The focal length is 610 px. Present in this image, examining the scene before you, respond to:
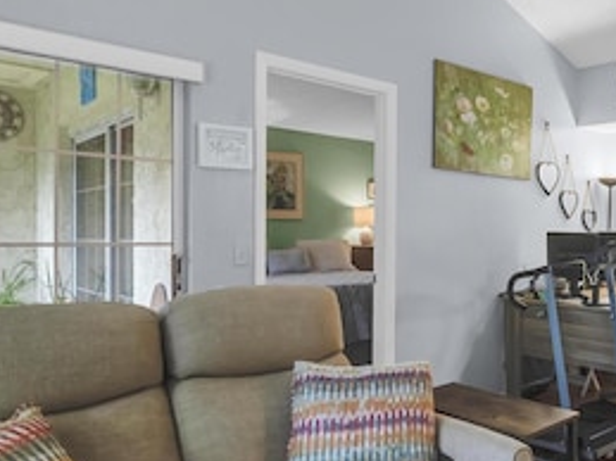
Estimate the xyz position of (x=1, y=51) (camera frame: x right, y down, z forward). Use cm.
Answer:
(-107, -67, 269)

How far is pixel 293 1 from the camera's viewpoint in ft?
10.6

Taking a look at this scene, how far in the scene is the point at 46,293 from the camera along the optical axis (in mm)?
2813

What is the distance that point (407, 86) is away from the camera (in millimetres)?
3589

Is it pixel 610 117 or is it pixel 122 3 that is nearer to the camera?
pixel 122 3

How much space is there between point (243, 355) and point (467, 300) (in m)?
2.22

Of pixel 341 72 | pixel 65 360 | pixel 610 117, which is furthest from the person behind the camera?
pixel 610 117

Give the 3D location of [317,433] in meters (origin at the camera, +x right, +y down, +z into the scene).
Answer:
(0.05, 0.60, 1.84)

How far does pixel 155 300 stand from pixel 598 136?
3620 millimetres

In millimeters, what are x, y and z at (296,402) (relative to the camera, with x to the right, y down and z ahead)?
(-9, 523, 1910)

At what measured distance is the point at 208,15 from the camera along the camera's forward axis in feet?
9.85

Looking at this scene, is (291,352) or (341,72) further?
(341,72)

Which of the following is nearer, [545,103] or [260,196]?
[260,196]

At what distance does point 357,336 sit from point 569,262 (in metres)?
1.68

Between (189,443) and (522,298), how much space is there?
2708mm

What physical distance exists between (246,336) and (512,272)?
263cm

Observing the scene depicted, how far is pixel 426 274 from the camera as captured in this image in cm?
366

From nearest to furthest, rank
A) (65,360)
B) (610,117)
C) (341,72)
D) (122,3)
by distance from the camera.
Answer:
(65,360) → (122,3) → (341,72) → (610,117)

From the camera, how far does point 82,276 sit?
9.48ft

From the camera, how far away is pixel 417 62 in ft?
11.9

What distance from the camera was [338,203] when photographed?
7.64 meters

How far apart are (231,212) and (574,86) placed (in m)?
3.02

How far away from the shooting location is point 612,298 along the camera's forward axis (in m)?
2.99
